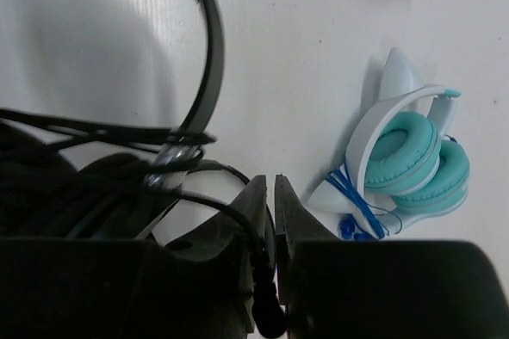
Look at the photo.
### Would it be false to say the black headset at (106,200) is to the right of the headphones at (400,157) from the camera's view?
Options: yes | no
yes

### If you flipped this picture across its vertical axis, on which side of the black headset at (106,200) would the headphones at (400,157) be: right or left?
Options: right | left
left

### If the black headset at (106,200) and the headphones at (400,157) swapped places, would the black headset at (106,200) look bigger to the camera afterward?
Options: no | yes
no

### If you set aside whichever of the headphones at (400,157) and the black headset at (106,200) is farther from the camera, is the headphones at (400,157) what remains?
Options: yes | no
no

